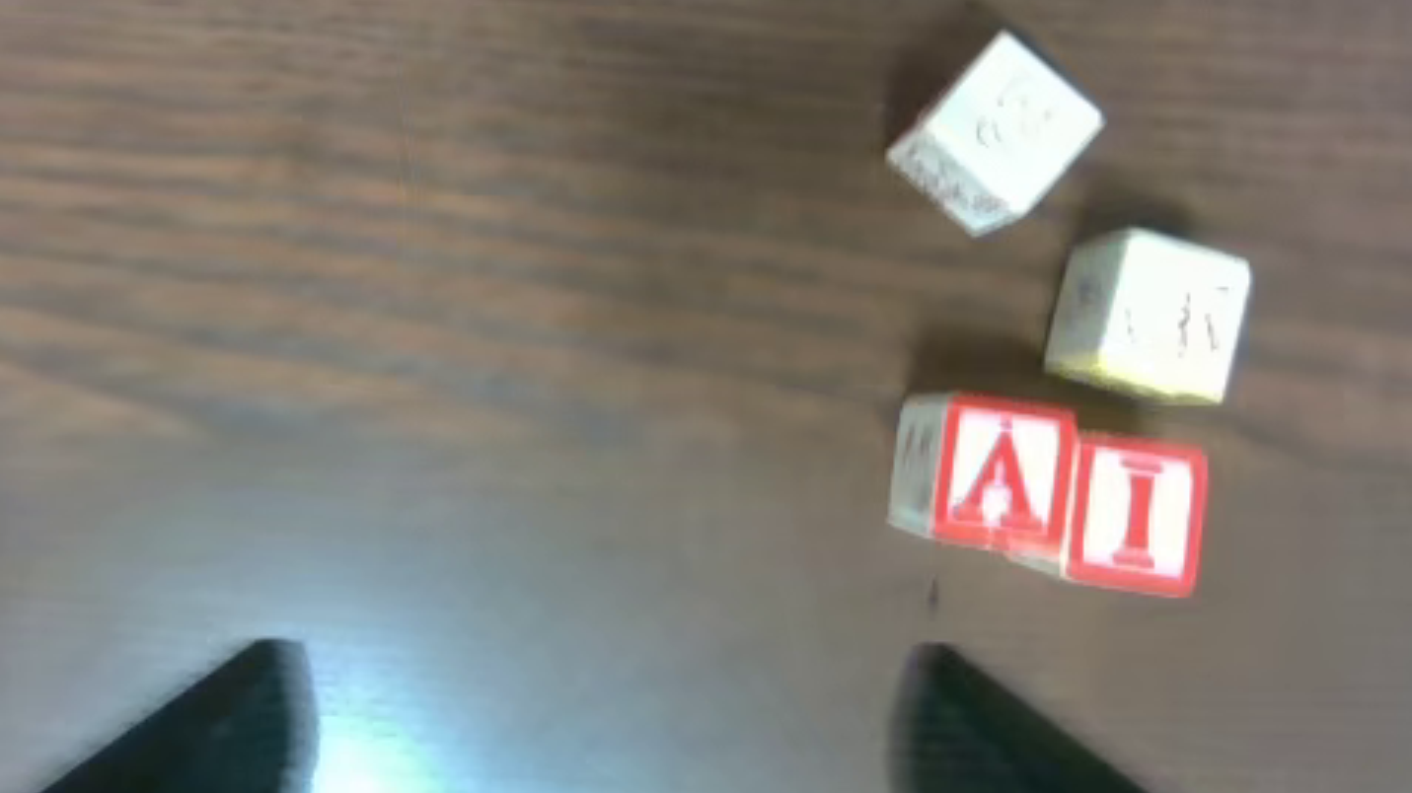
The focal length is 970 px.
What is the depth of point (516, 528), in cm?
23.6
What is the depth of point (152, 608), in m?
0.23
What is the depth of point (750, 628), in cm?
23.6
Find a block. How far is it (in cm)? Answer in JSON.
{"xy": [996, 140], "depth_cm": 21.4}
